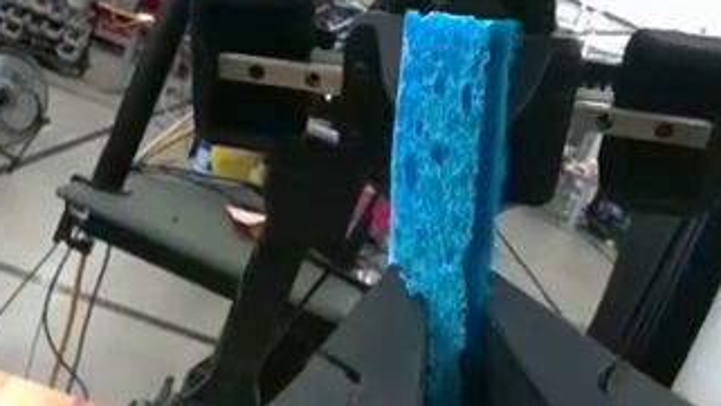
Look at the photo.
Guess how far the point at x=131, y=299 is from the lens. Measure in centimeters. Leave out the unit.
301.7
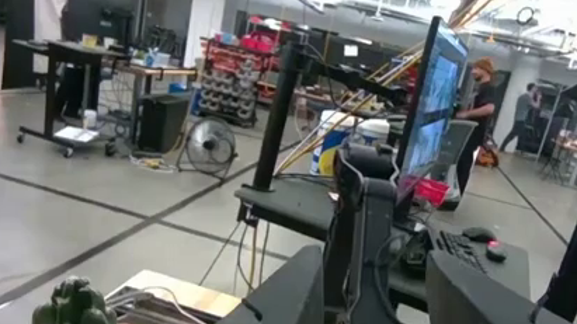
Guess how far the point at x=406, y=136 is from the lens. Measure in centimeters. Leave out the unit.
97.6
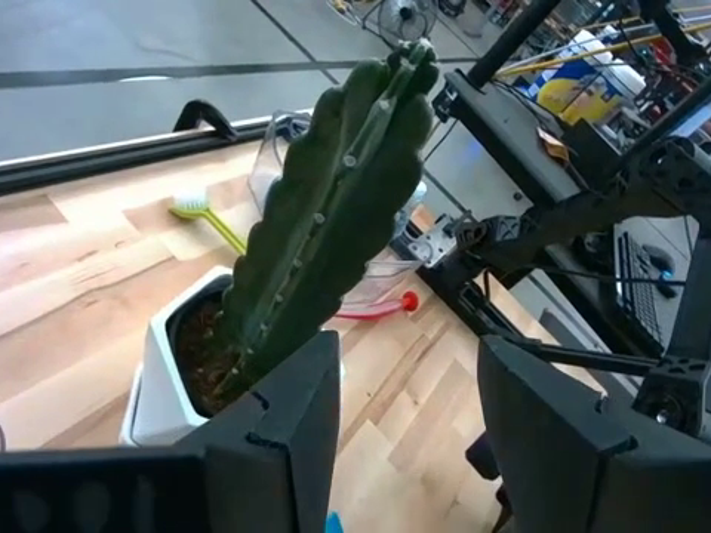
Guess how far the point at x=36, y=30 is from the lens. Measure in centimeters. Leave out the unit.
188.5
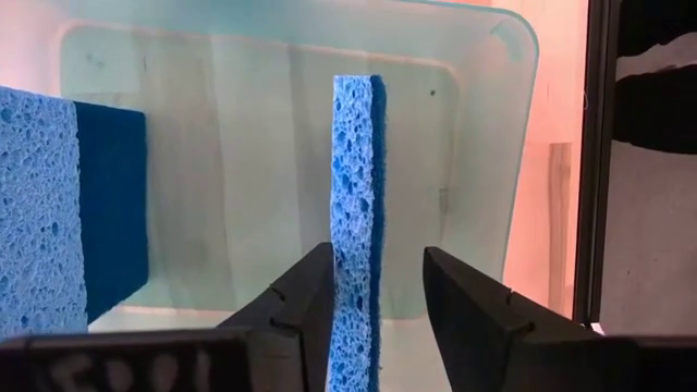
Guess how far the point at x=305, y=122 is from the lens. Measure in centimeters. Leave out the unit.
21.4
